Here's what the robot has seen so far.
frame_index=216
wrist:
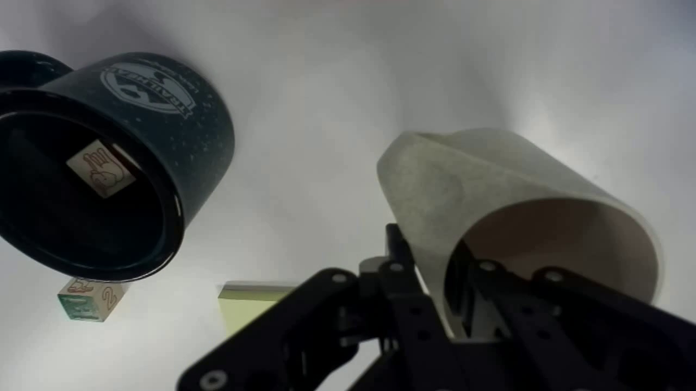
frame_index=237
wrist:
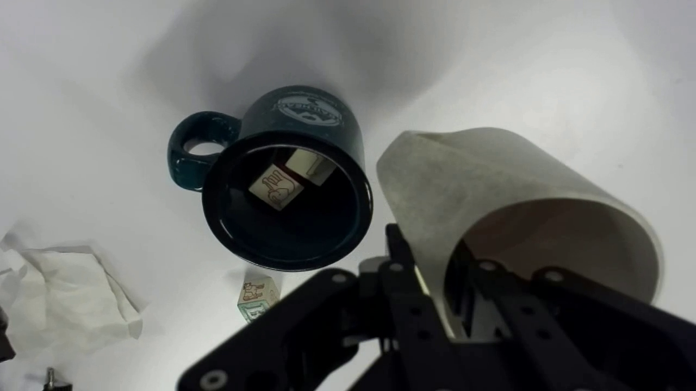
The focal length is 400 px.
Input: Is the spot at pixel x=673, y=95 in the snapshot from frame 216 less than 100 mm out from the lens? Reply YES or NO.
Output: NO
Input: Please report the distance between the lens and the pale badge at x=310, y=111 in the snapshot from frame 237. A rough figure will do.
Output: I'd say 253 mm.
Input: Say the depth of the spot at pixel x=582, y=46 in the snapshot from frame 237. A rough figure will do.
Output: Depth: 280 mm.
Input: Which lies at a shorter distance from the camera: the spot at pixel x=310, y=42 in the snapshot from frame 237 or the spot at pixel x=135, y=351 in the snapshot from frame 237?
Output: The spot at pixel x=310, y=42 in the snapshot from frame 237 is closest.
